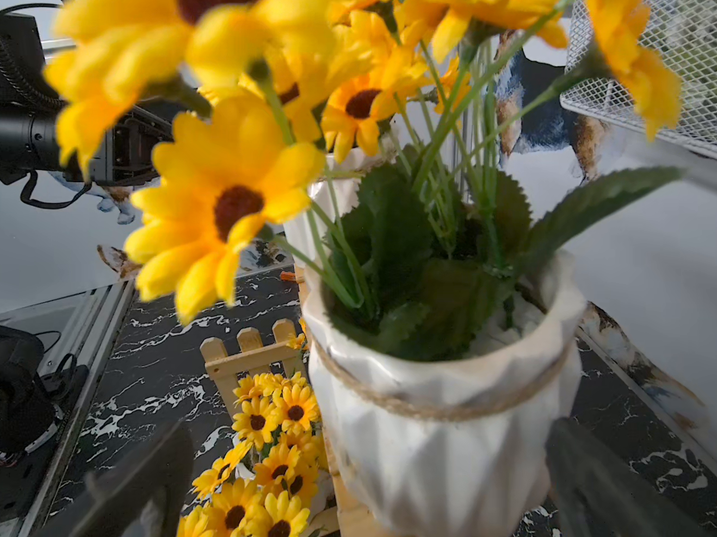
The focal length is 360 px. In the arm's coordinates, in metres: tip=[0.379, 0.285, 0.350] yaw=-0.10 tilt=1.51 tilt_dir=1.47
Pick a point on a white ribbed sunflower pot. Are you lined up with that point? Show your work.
White ribbed sunflower pot: pixel (440, 473)
Spot straight below the gripper: (372, 445)
Gap right in the image ≈ 0.018 m
Gap up in the image ≈ -0.003 m
Image right, in the arm's axes = (cos(yaw), sin(yaw)) = (cos(-0.10), sin(-0.10)) = (0.995, -0.100)
Image up, in the arm's axes = (-sin(yaw), cos(yaw)) = (0.100, 0.995)
Move = gap right × image right + gap up × image up = 0.018 × (0.995, -0.100) + (-0.003) × (0.100, 0.995) = (0.018, -0.005) m
Goal = tip + move = (0.379, 0.285) + (0.018, -0.005) = (0.397, 0.280) m
Length of the move = √(0.018² + (-0.005)²) = 0.019 m
Lined up (within 0.02 m)? 0.019 < 0.02, so yes
